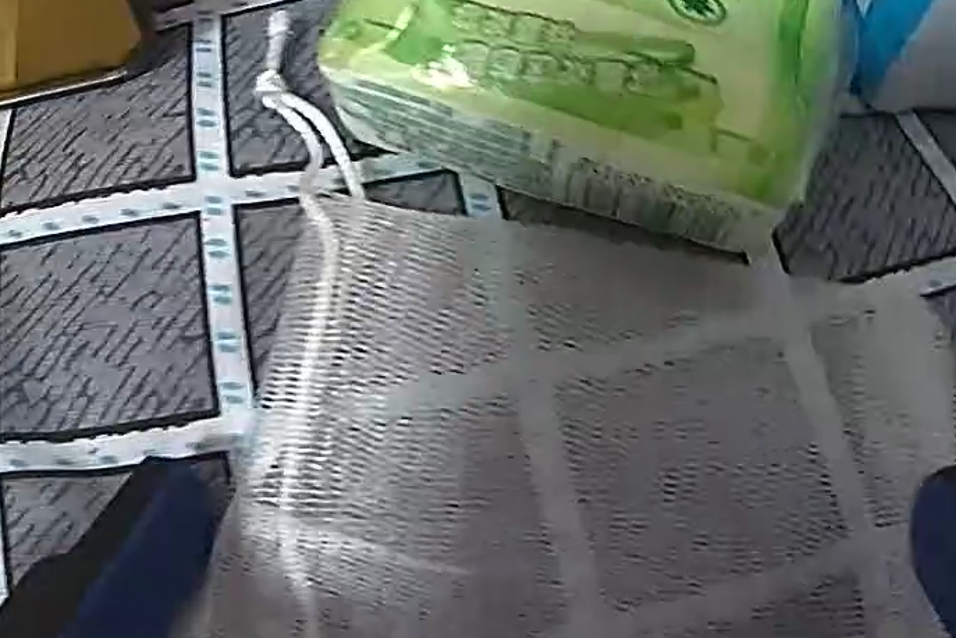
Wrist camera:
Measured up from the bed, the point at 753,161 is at 2.2 centimeters.
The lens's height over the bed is 12.0 centimeters.
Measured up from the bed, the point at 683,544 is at 0.0 centimeters.
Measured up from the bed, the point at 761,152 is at 2.3 centimeters.
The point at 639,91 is 2.4 centimeters above the bed.
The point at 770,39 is 2.4 centimeters above the bed.
